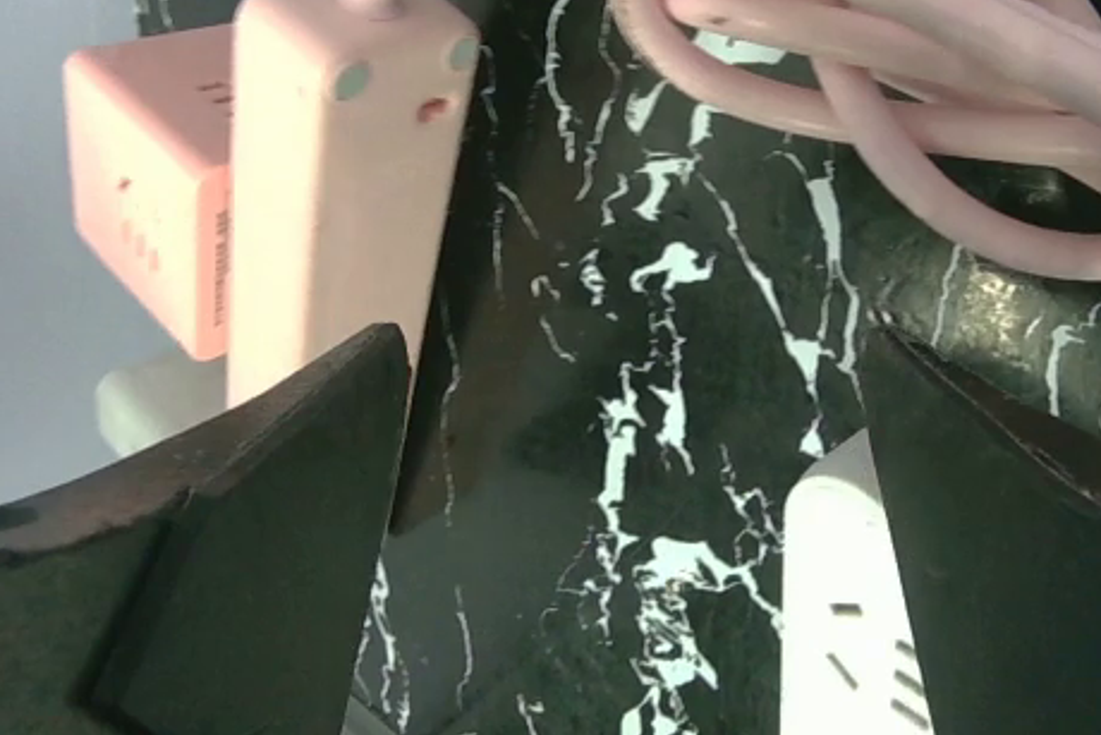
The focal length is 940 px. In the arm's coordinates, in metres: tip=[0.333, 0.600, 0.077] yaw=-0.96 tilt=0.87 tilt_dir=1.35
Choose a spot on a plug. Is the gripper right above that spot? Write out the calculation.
Plug: at (149, 99)
Spot straight below the gripper: (802, 269)
Offset right in the image ≈ -0.143 m
Offset up in the image ≈ 0.029 m
Image right, in the arm's axes = (cos(yaw), sin(yaw)) = (cos(-0.96), sin(-0.96)) = (0.574, -0.819)
Image up, in the arm's axes = (-sin(yaw), cos(yaw)) = (0.819, 0.574)
Move = offset right × image right + offset up × image up = -0.143 × (0.574, -0.819) + 0.029 × (0.819, 0.574) = (-0.058, 0.134) m
Target = tip + move = (0.333, 0.600) + (-0.058, 0.134) = (0.275, 0.734) m
Length of the move = √((-0.058)² + 0.134²) = 0.146 m
Lined up (within 0.02 m)? 0.146 ≥ 0.02, so no
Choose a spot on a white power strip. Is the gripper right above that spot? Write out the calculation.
White power strip: at (858, 733)
Spot straight below the gripper: (802, 269)
Offset right in the image ≈ 0.030 m
Offset up in the image ≈ -0.075 m
Image right, in the arm's axes = (cos(yaw), sin(yaw)) = (cos(-0.96), sin(-0.96)) = (0.574, -0.819)
Image up, in the arm's axes = (-sin(yaw), cos(yaw)) = (0.819, 0.574)
Move = offset right × image right + offset up × image up = 0.030 × (0.574, -0.819) + (-0.075) × (0.819, 0.574) = (-0.044, -0.068) m
Target = tip + move = (0.333, 0.600) + (-0.044, -0.068) = (0.289, 0.532) m
Length of the move = √((-0.044)² + (-0.068)²) = 0.081 m
Lined up (within 0.02 m)? 0.081 ≥ 0.02, so no
